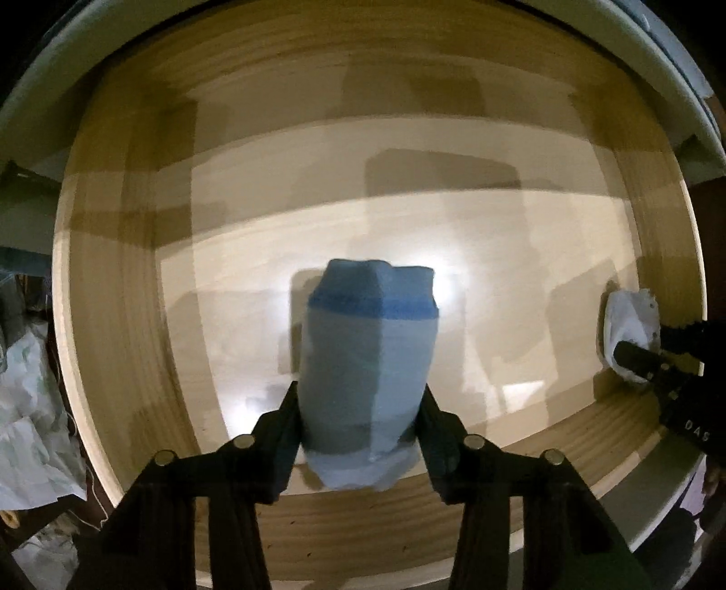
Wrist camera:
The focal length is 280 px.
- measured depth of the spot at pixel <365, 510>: 12 centimetres
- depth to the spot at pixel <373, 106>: 14 centimetres
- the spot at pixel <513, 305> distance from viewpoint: 15 centimetres
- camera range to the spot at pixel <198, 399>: 14 centimetres
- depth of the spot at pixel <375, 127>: 14 centimetres
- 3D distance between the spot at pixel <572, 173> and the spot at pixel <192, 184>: 26 centimetres
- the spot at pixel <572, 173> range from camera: 15 centimetres
